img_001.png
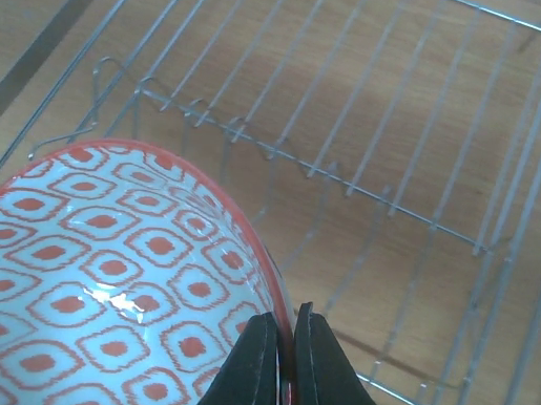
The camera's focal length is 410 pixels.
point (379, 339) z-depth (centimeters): 27.9
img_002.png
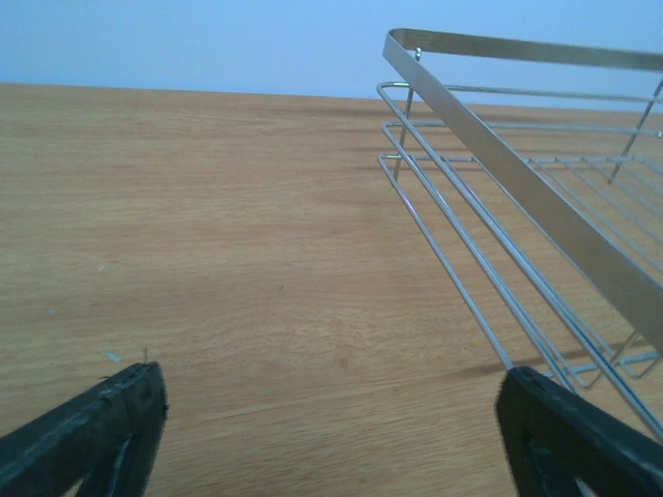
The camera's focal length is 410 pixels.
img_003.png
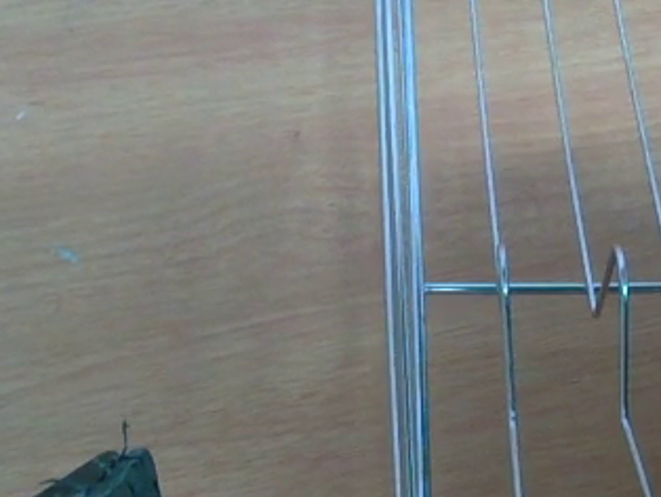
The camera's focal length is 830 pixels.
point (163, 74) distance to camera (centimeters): 32.2
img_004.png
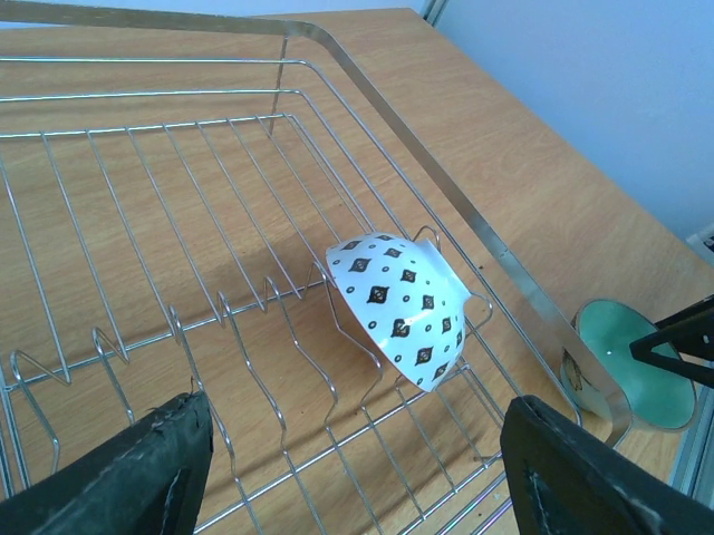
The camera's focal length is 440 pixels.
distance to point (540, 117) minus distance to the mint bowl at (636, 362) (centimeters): 38.2
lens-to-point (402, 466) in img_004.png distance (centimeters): 30.4
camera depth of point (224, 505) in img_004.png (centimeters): 25.3
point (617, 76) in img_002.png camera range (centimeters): 53.4
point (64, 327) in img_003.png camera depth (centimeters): 28.2
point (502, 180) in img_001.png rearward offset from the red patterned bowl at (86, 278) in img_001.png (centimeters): 15.7
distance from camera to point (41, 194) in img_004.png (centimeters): 32.3
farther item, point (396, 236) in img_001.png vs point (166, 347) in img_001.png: point (396, 236) in img_001.png
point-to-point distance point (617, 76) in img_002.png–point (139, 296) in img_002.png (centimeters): 63.3
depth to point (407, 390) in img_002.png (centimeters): 19.8
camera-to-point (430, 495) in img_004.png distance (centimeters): 29.9
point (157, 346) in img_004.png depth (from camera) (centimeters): 29.1
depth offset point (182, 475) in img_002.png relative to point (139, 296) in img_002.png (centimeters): -5.9
